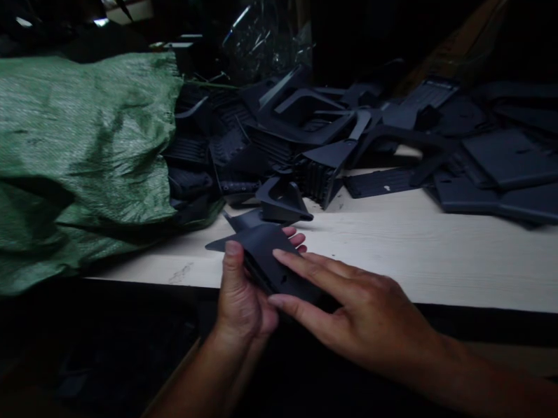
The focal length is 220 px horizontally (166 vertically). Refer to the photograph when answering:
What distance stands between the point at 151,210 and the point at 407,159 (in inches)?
19.69

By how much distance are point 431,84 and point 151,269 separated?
0.728m

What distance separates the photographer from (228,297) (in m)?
0.216

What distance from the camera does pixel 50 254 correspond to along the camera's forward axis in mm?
340

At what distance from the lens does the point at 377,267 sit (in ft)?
1.194

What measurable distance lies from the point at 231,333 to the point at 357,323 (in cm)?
12.1

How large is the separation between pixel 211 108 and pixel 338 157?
0.892 ft

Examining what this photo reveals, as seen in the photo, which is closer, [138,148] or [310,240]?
[138,148]

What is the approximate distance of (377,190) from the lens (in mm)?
450

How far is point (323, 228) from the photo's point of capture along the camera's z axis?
1.369ft

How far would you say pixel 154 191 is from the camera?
31.9 cm

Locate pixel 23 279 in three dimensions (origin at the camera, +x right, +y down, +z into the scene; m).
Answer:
(-0.420, 0.154, 0.322)

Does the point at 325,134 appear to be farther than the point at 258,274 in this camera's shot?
Yes

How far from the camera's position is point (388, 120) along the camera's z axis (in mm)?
487

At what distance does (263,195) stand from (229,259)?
0.577 feet

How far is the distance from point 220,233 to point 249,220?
2.82 inches

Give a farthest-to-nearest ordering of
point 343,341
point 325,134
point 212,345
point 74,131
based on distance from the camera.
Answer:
point 325,134, point 74,131, point 212,345, point 343,341

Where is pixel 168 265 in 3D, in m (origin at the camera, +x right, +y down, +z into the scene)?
(-0.209, 0.142, 0.397)

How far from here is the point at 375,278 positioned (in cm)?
20.6

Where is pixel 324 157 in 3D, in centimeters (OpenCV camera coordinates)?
(6.3, -9.8, 33.1)

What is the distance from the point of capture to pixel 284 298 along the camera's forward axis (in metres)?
0.219

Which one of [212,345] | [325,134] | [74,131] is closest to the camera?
[212,345]

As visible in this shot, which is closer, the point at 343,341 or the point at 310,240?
the point at 343,341
